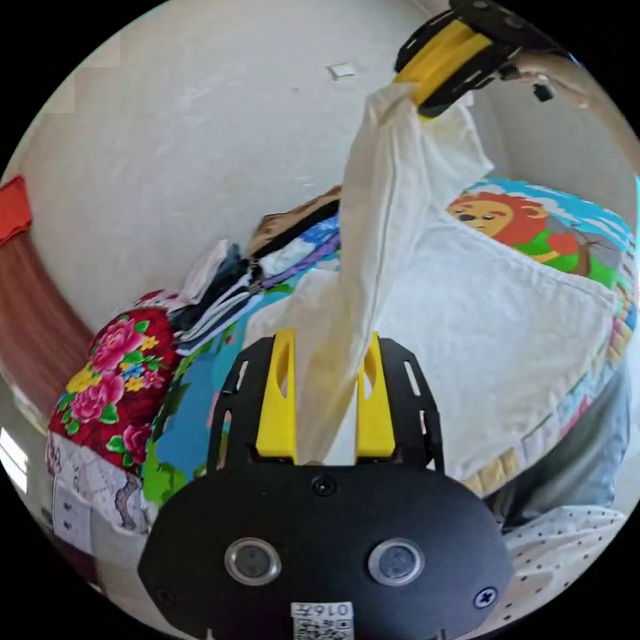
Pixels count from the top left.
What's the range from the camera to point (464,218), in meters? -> 0.451
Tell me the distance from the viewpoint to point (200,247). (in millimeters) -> 1001
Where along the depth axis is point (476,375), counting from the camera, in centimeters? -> 18.7
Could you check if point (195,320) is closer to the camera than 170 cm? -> Yep
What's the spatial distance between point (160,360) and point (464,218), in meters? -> 1.189
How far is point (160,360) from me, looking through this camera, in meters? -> 0.678
